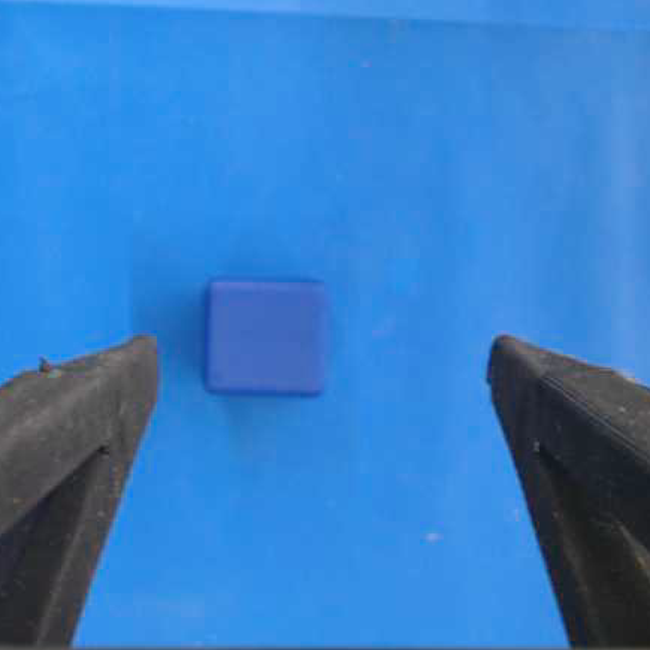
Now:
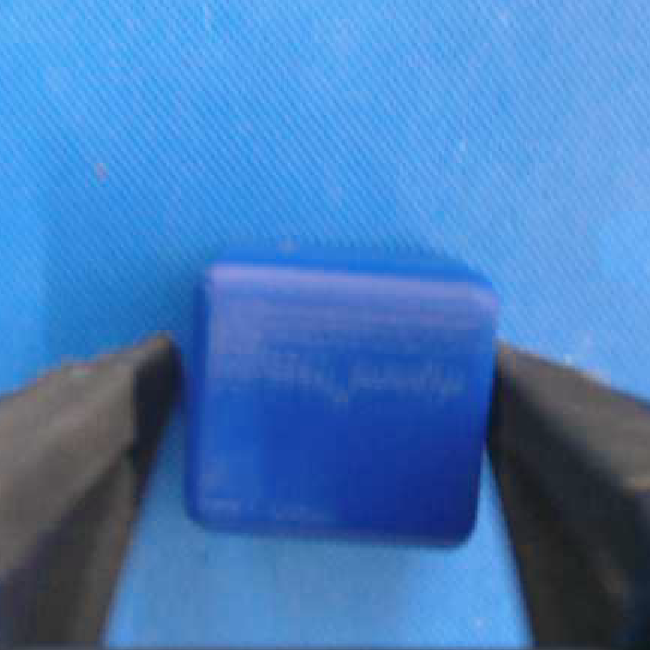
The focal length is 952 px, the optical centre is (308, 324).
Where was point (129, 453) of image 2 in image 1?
on the gripper
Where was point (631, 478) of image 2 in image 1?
on the gripper
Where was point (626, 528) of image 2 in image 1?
on the gripper
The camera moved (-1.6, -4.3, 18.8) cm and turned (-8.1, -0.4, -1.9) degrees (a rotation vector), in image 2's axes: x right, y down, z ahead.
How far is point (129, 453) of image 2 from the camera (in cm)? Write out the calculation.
In image 1: it moves with the camera, so can't triangulate
Depth ≈ 14.4 cm
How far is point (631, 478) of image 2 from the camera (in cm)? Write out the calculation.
In image 1: it moves with the camera, so can't triangulate
Depth ≈ 9.6 cm
